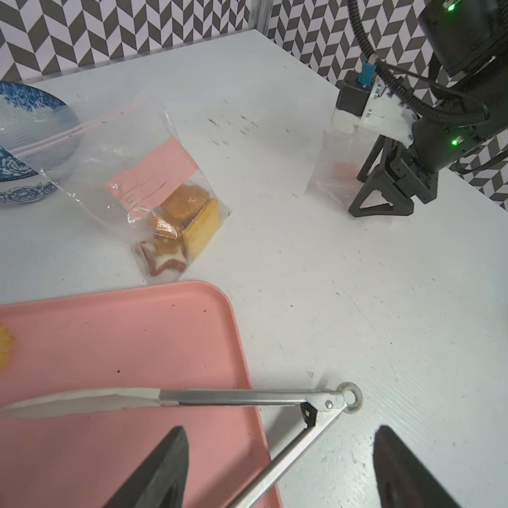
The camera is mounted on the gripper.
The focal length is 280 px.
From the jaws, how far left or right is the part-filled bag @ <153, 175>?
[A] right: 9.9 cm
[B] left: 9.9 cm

B

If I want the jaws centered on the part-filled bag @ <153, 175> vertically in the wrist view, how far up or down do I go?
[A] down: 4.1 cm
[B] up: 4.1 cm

B

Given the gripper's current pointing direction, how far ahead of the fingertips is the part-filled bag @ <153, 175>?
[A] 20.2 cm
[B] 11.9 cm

A

